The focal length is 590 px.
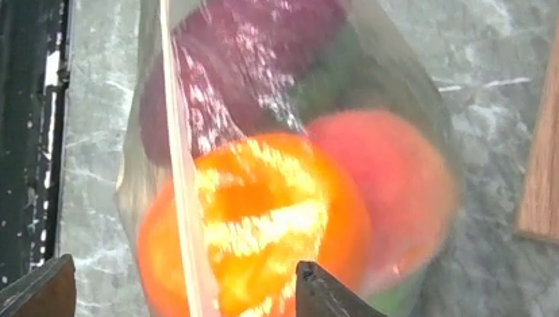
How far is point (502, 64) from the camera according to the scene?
1.315ft

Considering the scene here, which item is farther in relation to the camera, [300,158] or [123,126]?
[123,126]

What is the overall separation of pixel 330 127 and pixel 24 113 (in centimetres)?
29.8

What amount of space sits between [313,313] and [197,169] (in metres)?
0.089

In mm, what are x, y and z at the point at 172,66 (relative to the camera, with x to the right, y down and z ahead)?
(-39, -33, 210)

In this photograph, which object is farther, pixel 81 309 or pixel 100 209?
pixel 100 209

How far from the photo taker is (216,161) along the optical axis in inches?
7.89

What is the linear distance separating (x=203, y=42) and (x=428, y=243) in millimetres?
118

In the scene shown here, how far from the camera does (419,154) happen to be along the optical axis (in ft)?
0.793

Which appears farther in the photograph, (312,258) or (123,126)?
(123,126)

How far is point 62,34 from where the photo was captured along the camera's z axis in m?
0.453

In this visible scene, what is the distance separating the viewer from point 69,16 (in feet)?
1.512

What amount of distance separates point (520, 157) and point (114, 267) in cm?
26.6

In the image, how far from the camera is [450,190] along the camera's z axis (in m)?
0.254

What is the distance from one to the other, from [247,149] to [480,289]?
0.687 ft

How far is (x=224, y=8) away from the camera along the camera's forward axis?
0.226 metres

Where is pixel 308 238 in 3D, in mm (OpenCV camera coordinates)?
(9, 25, 187)

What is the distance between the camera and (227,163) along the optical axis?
0.200 meters

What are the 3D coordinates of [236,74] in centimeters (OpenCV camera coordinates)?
(-1.6, -3.0, 21.7)

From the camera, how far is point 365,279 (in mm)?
202

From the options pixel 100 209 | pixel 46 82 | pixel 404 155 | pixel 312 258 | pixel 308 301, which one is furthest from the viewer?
pixel 46 82

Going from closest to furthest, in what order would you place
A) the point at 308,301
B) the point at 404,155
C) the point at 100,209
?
the point at 308,301 < the point at 404,155 < the point at 100,209

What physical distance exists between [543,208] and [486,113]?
71 millimetres
